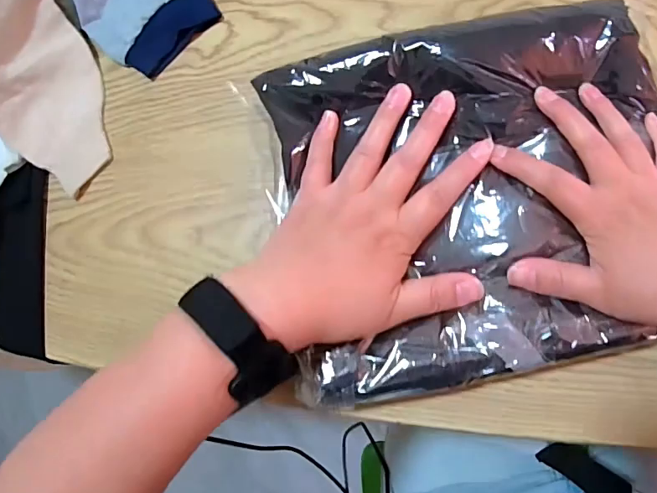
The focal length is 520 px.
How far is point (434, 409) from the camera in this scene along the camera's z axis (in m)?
0.300

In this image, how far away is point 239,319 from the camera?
0.792 feet

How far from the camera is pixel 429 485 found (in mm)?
477

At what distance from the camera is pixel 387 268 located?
0.915 ft

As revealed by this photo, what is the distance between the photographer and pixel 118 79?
419 mm

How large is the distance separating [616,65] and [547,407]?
8.77 inches

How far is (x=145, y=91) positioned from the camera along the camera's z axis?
405mm

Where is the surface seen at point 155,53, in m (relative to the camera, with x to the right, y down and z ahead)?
(-0.152, -0.162, 0.398)

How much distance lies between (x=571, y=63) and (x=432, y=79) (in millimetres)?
86

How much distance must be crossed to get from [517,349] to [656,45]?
24.3 cm

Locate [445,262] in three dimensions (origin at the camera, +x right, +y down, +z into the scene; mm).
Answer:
(67, 9, 291)

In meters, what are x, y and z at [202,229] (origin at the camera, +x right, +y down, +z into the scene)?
(-0.091, -0.014, 0.364)

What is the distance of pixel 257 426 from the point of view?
1114 millimetres

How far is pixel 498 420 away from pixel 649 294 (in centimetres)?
12.4

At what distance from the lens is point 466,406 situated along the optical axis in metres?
0.292

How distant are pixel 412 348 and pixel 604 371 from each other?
12.2cm

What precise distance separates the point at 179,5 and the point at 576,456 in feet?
1.738

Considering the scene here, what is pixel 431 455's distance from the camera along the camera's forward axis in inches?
19.84
